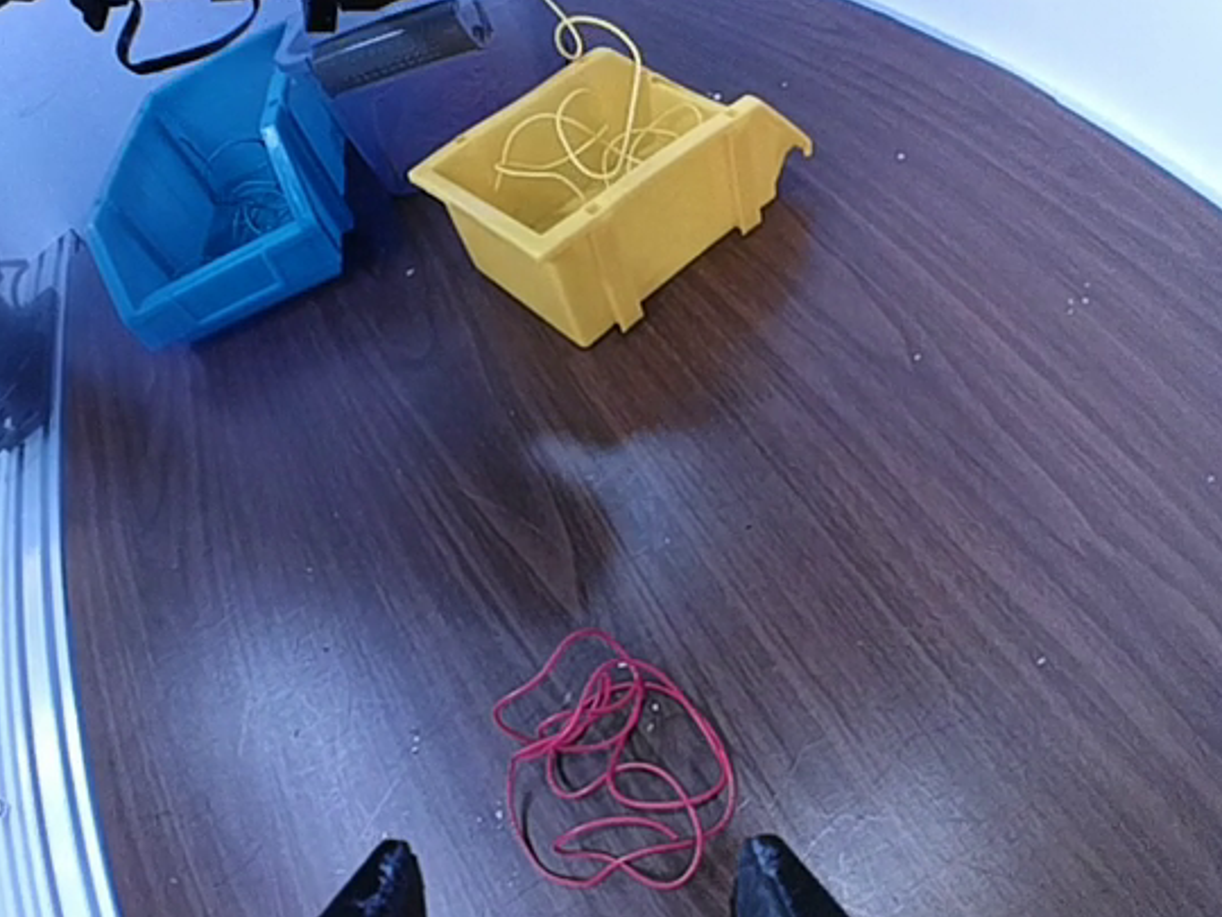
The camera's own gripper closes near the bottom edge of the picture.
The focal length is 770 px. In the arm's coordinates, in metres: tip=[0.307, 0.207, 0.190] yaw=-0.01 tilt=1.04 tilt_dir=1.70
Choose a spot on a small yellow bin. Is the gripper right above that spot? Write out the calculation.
Small yellow bin: pixel (589, 256)
Where the gripper would land: (706, 908)
Error right in the picture: about -0.019 m
Error up in the picture: about 0.259 m
Picture right, in the arm's axes = (cos(yaw), sin(yaw)) = (cos(-0.01), sin(-0.01)) = (1.000, -0.010)
Picture up, in the arm's axes = (-sin(yaw), cos(yaw)) = (0.010, 1.000)
Move = error right * picture right + error up * picture up = -0.019 * (1.000, -0.010) + 0.259 * (0.010, 1.000) = (-0.016, 0.259) m
Goal = tip + move = (0.307, 0.207) + (-0.016, 0.259) = (0.291, 0.466) m
Distance to move = sqrt((-0.016)^2 + 0.259^2) = 0.259 m
Lined up (within 0.02 m)? 0.259 >= 0.02, so no
